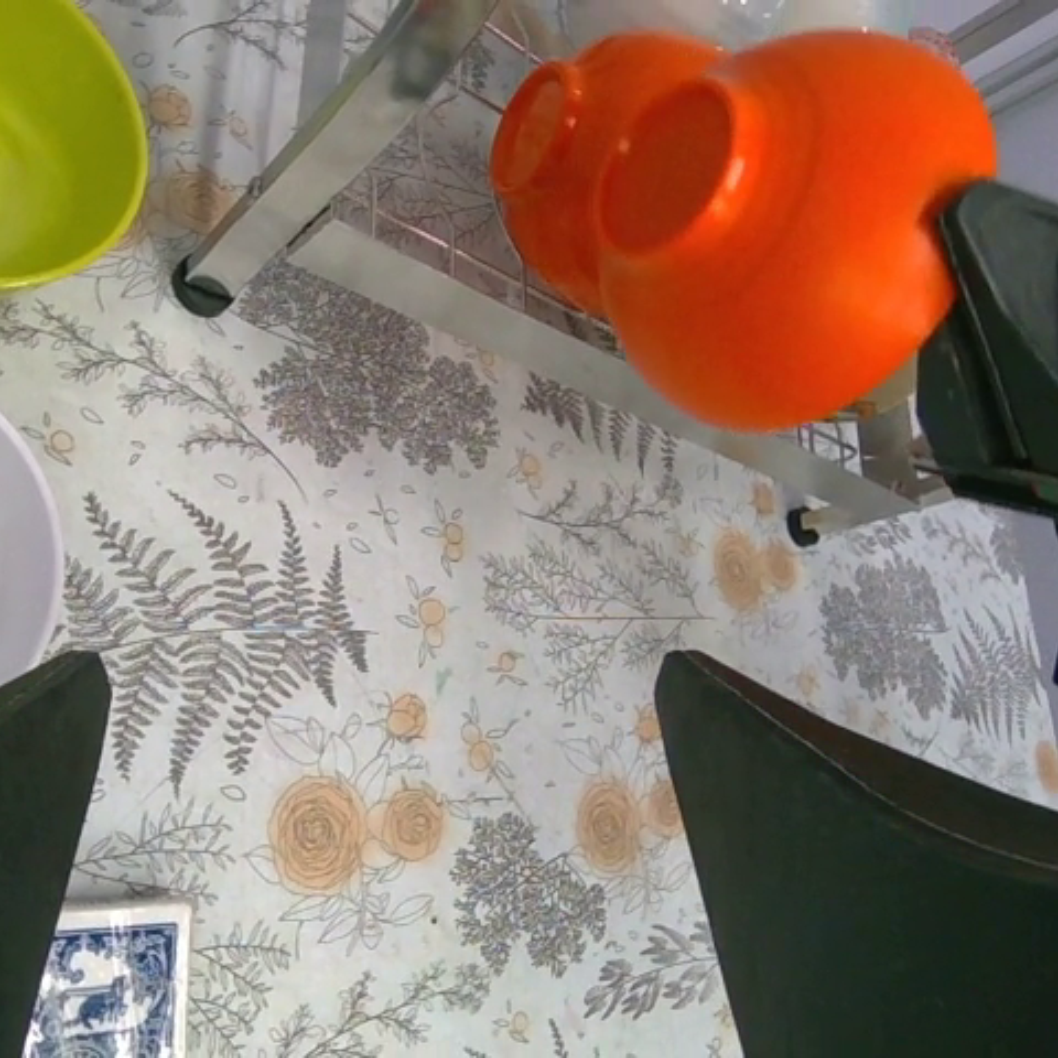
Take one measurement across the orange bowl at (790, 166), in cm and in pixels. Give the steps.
Actual size ~ 9.0 cm
Edge pixels: (608, 168), (950, 276)
Size in the image = sqrt((950 - 608)**2 + (276 - 168)**2) = 359 px
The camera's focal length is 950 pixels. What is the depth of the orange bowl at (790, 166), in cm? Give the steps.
Depth = focal length * actual size / size in the image = 950 * 9.0 / 359 = 23.8 cm
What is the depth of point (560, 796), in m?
0.402
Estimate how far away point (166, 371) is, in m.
0.337
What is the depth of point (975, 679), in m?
0.643
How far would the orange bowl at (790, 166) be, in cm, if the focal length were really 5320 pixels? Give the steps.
Depth = focal length * actual size / size in the image = 5320 * 9.0 / 359 = 133.4 cm
